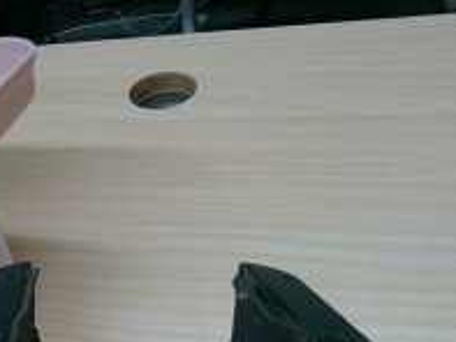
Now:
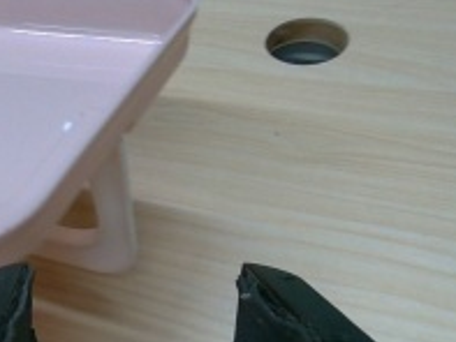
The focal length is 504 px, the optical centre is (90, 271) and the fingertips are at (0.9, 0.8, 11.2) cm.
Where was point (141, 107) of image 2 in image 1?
out of view
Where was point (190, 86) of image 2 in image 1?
[66, 136]
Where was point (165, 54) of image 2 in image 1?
[7, 89]
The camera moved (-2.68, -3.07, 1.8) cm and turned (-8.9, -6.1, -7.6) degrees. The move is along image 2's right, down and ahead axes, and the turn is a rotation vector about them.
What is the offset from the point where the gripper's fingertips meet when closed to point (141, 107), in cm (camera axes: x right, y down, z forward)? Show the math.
Same point in image 1: out of view, so can't triangulate
Depth by eye ~ 18.3 cm
Right of the camera = (x - centre x) * depth / focal length = (141 - 90) * 18.3 / 504 = 1.9 cm
Down from the camera = (y - centre y) * depth / focal length = (107 - 271) * 18.3 / 504 = -6.0 cm
From the fingertips = (right, down, depth) - fingertips = (1.9, -6.0, 18.3) - (0.9, 0.8, 11.2) = (1.0, -6.8, 7.1) cm
Between the fingers? no
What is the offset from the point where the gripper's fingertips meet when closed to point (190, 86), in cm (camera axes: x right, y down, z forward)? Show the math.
Same point in image 1: (66, 136)
Lens distortion: small
Corrected for the turn = (66, 136) rotated by (8.9, 6.1, 7.6) degrees = (144, 49)
Parallax in x = 144 - 190 = -46 px
Pixels from centre = 144 - 90 = 54 px
Depth = (focal length * move right - pixels from centre * move ahead) / parallax = (504 * (-2.68) - 54 * 1.8) / (-46) = (-1350.72 - 97.2) / (-46) = -1447.92 / (-46) = 31.5 cm
Right of the camera = (x - centre x) * depth / focal length = (190 - 90) * 31.5 / 504 = 6.2 cm
Down from the camera = (y - centre y) * depth / focal length = (86 - 271) * 31.5 / 504 = -11.6 cm
From the fingertips = (right, down, depth) - fingertips = (6.2, -11.6, 31.5) - (0.9, 0.8, 11.2) = (5.3, -12.4, 20.3) cm
Between the fingers? no
